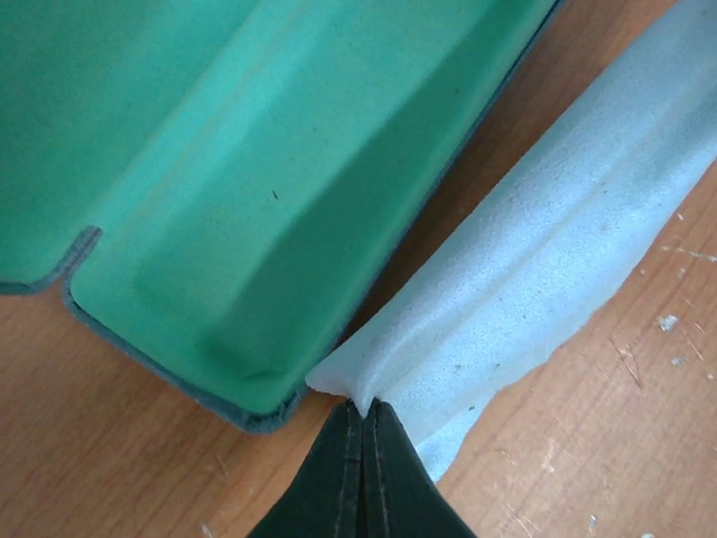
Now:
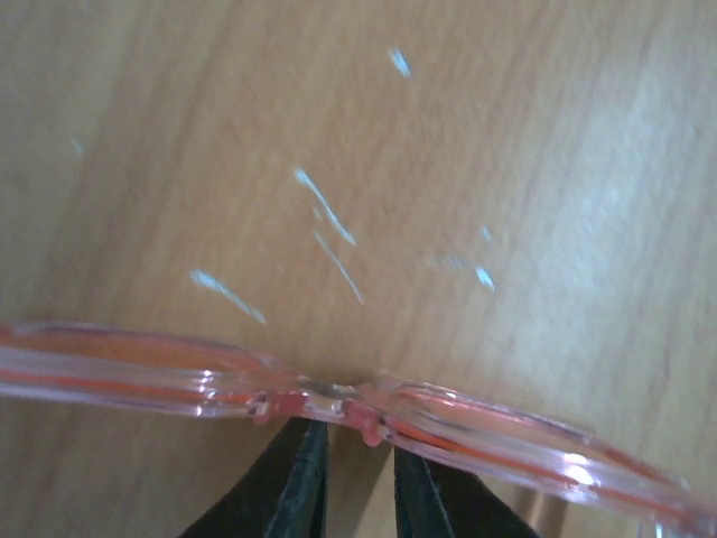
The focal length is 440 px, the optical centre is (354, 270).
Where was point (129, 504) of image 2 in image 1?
out of view
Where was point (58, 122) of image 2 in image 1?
out of view
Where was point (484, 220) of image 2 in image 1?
out of view
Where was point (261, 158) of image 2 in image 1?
out of view
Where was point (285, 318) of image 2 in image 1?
out of view
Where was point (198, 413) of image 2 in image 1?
out of view
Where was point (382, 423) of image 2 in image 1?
moved
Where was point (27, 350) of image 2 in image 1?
out of view
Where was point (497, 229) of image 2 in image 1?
out of view
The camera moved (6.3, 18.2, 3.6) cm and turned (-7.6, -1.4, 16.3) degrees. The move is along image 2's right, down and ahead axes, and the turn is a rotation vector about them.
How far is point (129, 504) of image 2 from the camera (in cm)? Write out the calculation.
Match in image 1: out of view, so can't triangulate
Estimated depth ~ 9.8 cm
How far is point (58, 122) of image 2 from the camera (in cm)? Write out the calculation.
Match in image 1: out of view, so can't triangulate
Estimated depth ~ 9.6 cm
